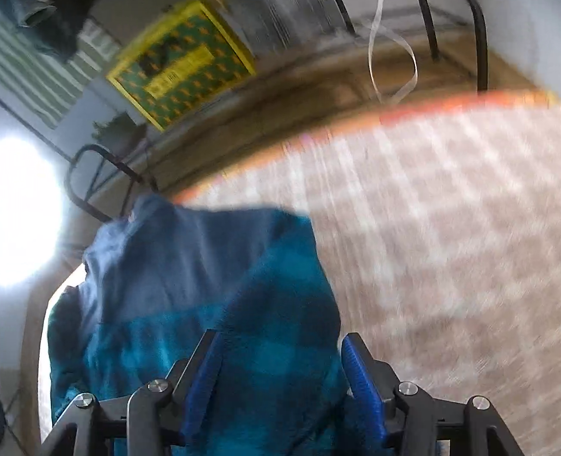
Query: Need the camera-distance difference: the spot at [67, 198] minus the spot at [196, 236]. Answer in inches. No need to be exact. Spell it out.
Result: Twenty-one inches
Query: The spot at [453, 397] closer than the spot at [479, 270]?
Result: Yes
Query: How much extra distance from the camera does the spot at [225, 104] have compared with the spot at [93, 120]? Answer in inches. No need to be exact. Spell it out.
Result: Fourteen inches
